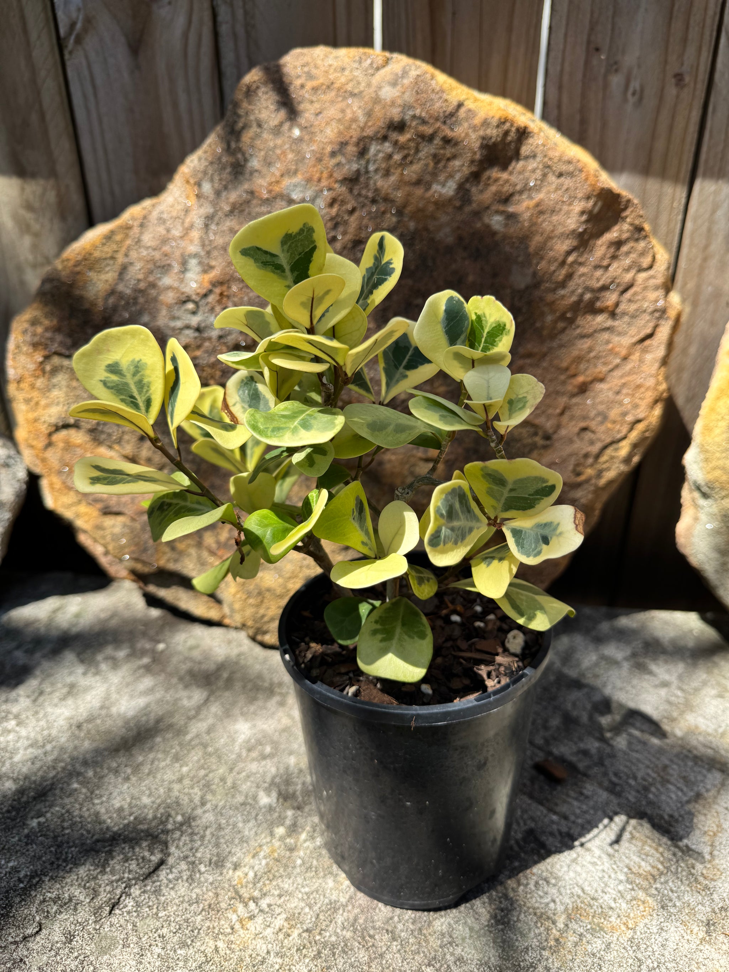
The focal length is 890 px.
[request] Compute the depth of the large sandstone rock located at [451, 237] in camera coordinates.
1. 60 centimeters 2. 128 centimeters 3. 28 centimeters
[reply] 1
[request] If I'm looking through this camera, how far away is the black plastic nursery pot?
1. 149 centimeters 2. 48 centimeters 3. 27 centimeters 4. 84 centimeters
[reply] 2
[request] So is the green leaf located at [120, 477] further from the camera than 100 centimeters, would you say?
1. Yes 2. No
[reply] 2
